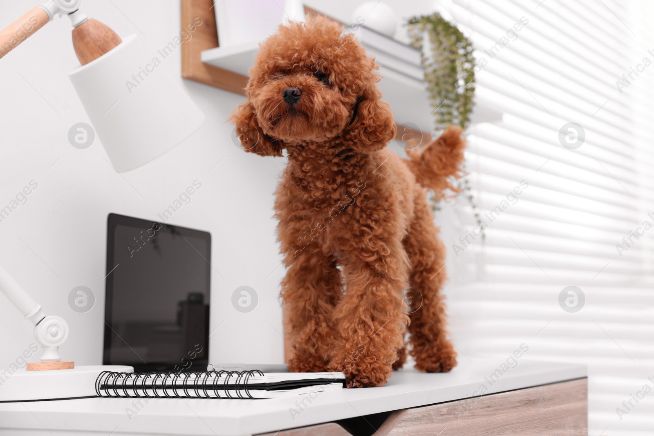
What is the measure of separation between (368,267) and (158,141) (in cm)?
42

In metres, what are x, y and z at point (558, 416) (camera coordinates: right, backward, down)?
(0.54, -1.28, 0.47)

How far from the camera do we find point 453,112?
6.61 ft

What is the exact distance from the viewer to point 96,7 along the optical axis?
4.04ft

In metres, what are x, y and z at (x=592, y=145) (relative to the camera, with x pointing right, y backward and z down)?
(1.17, -2.40, -0.32)

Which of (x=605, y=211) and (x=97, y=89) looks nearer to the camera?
(x=97, y=89)

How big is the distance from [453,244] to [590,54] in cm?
114

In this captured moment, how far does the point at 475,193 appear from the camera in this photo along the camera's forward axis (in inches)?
88.5

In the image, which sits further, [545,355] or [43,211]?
[545,355]

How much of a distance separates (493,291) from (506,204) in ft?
1.20

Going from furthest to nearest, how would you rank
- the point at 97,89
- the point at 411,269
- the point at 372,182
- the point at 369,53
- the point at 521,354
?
the point at 521,354 → the point at 369,53 → the point at 411,269 → the point at 372,182 → the point at 97,89

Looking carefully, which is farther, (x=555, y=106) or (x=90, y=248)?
(x=555, y=106)

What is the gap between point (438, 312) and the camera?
4.15 feet

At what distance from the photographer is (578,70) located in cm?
248

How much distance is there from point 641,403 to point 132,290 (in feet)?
6.46

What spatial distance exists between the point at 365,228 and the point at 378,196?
66mm

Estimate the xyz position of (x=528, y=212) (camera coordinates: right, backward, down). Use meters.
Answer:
(0.85, -2.31, -0.02)

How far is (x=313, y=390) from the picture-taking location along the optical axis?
2.75ft

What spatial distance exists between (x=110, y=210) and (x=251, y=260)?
47 centimetres

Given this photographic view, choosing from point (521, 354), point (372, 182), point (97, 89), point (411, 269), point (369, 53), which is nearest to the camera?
point (97, 89)

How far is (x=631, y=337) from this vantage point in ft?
7.11

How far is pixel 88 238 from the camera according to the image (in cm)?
117

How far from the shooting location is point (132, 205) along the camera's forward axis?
1.27m
